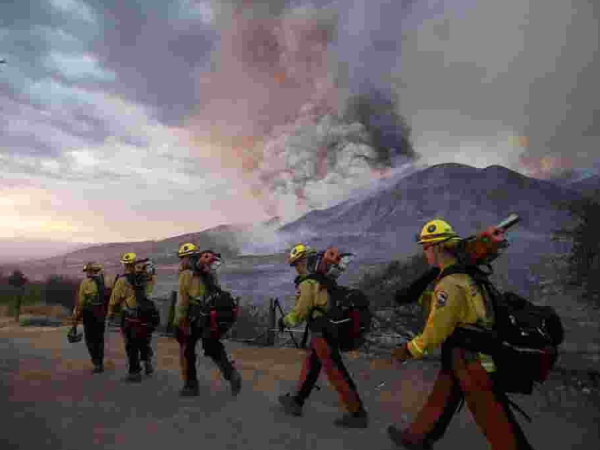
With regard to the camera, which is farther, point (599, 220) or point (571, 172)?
point (571, 172)

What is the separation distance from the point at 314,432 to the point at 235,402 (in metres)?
1.29

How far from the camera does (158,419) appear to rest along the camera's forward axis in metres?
4.29

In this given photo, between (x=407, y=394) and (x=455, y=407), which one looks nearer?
(x=455, y=407)

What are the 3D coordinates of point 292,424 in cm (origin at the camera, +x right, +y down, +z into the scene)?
(-8, 202, 423)

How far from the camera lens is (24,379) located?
579cm

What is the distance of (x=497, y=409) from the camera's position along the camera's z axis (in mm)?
2795

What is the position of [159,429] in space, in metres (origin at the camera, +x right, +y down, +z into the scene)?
(-1.36, 1.98, 4.04)

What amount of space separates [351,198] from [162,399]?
60.2m

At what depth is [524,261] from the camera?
20.3 m

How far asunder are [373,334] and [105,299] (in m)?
5.82

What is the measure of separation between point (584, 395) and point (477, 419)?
3639mm

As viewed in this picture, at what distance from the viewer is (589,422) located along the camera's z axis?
15.2ft

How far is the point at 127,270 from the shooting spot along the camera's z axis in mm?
6331

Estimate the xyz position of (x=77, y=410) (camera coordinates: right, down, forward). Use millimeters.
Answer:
(-2407, 2005, 4498)

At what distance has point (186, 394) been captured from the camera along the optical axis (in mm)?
5092

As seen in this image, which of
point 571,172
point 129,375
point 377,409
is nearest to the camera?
point 377,409

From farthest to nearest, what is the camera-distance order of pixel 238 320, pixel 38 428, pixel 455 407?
pixel 238 320 > pixel 38 428 > pixel 455 407

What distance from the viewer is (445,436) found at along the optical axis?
4119 mm

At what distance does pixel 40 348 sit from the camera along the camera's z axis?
8.56 metres

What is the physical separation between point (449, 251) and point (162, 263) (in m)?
51.4

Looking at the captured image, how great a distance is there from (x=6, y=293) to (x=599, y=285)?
71.3 ft
